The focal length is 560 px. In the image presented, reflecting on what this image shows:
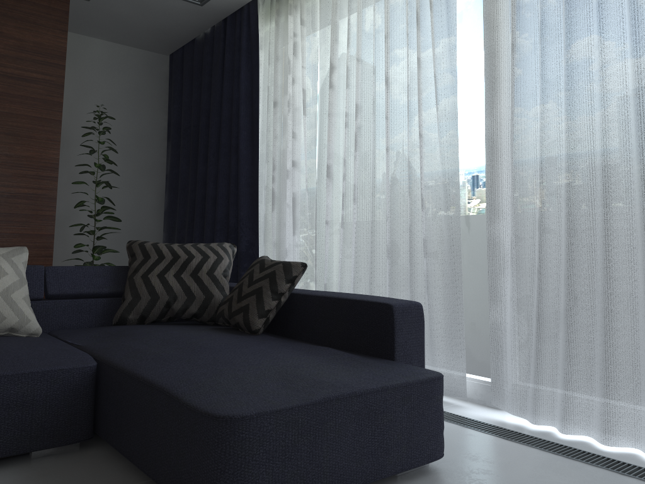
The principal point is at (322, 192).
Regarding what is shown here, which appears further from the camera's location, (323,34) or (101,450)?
(323,34)

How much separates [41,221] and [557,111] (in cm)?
310

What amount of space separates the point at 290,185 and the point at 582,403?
2.21 metres

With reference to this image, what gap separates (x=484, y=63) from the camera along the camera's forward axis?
273 cm

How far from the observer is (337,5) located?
3435 mm

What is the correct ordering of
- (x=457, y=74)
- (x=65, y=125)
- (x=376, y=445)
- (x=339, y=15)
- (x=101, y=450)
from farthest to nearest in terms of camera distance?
(x=65, y=125) > (x=339, y=15) > (x=457, y=74) > (x=101, y=450) > (x=376, y=445)

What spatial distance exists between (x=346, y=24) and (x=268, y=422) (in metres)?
2.65

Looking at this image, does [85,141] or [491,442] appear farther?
[85,141]

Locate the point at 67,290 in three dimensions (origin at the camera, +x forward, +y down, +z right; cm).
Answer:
(273, 48, -125)

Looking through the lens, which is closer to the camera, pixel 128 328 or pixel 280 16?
pixel 128 328

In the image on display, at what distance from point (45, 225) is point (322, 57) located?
6.85 feet

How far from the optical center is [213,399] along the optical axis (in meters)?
1.46

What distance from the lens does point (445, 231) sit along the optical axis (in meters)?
2.72

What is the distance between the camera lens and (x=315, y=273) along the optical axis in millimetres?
3455

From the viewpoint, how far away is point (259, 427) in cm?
136

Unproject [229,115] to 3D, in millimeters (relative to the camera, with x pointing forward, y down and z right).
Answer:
(4348, -604, -726)

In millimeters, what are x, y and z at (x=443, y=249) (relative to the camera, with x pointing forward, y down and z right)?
(2727, 279, 594)

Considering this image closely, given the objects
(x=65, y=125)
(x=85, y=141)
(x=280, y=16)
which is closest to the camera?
(x=280, y=16)

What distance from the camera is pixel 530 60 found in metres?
2.37

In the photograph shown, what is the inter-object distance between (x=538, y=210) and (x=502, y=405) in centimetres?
83

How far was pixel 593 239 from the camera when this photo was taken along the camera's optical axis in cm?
211

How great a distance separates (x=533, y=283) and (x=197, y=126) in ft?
10.8

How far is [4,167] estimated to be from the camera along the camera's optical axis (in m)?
3.47
